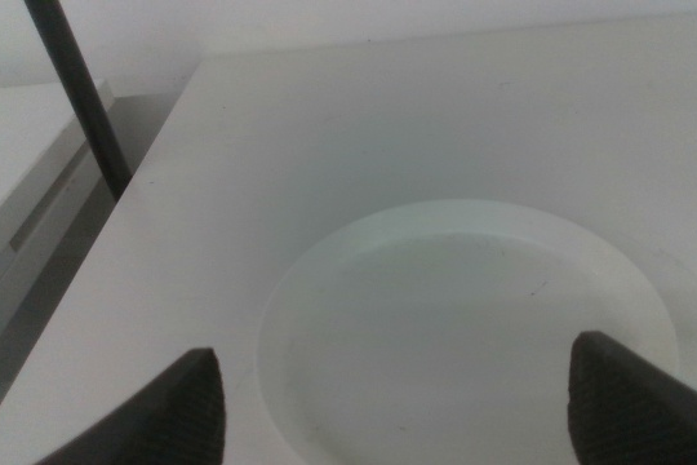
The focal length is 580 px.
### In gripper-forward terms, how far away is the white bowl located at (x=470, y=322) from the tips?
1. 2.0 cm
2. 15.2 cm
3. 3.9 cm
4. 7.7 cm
2. 15.2 cm

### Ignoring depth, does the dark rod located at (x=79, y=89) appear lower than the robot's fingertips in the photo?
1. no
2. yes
1. no

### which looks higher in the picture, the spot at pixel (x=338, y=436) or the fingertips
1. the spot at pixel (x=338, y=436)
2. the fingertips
2. the fingertips

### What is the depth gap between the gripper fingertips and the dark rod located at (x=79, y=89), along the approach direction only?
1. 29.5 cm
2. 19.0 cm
1. 29.5 cm

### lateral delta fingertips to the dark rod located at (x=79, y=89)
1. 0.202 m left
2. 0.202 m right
1. 0.202 m left

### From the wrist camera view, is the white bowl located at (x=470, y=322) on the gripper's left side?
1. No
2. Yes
1. No

